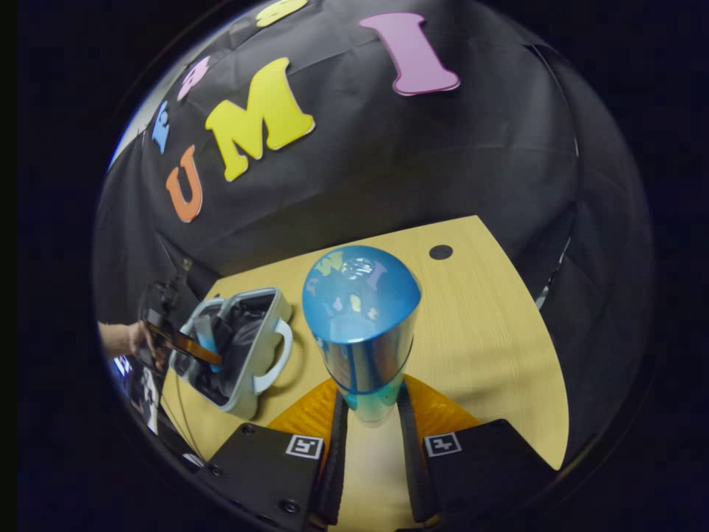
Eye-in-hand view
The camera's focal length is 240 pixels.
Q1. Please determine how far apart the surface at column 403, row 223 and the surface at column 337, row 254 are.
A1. Somewhere around 682 mm.

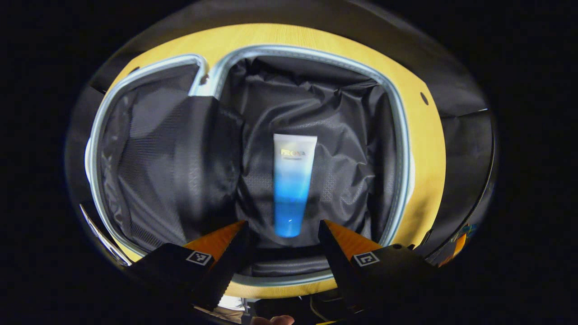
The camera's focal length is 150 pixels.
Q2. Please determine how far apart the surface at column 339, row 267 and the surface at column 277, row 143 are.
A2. Somewhere around 155 mm.

